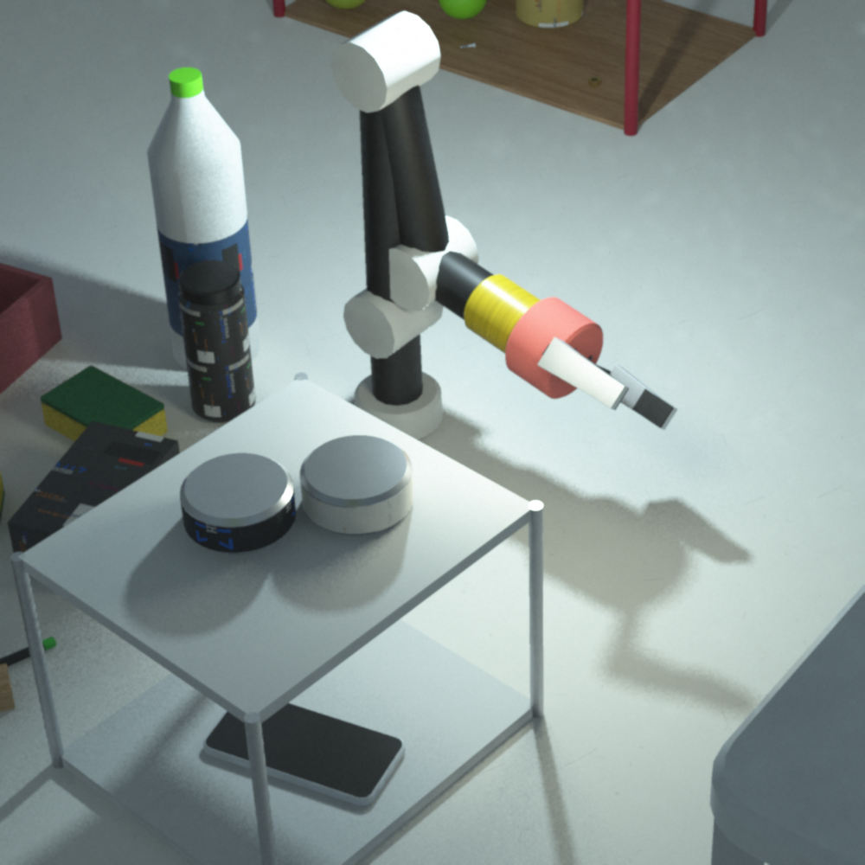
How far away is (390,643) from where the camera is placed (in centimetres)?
184.1

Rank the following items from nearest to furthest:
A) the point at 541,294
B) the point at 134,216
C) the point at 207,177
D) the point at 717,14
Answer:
the point at 207,177 < the point at 541,294 < the point at 134,216 < the point at 717,14

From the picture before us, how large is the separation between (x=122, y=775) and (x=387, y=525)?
12.26 inches

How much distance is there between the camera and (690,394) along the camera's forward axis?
2.118 metres

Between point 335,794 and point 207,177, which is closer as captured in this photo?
point 335,794

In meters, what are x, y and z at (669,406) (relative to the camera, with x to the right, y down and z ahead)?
(0.207, -0.023, 1.903)

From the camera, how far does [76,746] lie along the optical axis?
1757 mm

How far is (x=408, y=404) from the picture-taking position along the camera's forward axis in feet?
6.771

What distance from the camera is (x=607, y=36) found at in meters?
2.689

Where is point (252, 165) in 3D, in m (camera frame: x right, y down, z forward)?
(-0.206, -0.304, 2.487)

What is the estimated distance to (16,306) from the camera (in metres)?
2.144

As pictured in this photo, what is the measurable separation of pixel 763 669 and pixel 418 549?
14.49 inches

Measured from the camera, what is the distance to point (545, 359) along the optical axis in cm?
182.9

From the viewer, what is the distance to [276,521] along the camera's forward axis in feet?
5.278

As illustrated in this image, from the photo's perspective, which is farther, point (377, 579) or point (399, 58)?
point (399, 58)

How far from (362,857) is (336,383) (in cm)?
61.2

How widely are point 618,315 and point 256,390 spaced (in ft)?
1.249
